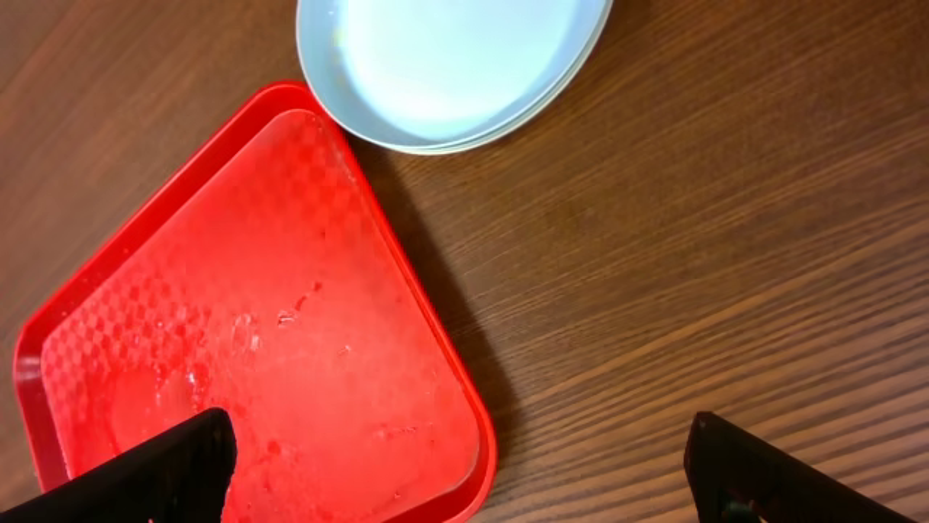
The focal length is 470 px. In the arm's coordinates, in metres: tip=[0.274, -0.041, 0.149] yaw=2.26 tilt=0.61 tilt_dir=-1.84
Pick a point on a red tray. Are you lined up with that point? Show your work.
Red tray: at (247, 307)
Spot straight below the gripper: (577, 345)
Gap right in the image ≈ -0.227 m
Gap up in the image ≈ 0.014 m
Image right, in the arm's axes = (cos(yaw), sin(yaw)) = (cos(2.26), sin(2.26)) = (-0.636, 0.772)
Image up, in the arm's axes = (-sin(yaw), cos(yaw)) = (-0.772, -0.636)
Move = gap right × image right + gap up × image up = -0.227 × (-0.636, 0.772) + 0.014 × (-0.772, -0.636) = (0.134, -0.184) m
Target = tip + move = (0.274, -0.041) + (0.134, -0.184) = (0.408, -0.225) m
Length of the move = √(0.134² + (-0.184)²) = 0.228 m
Lined up (within 0.02 m)? 0.228 ≥ 0.02, so no
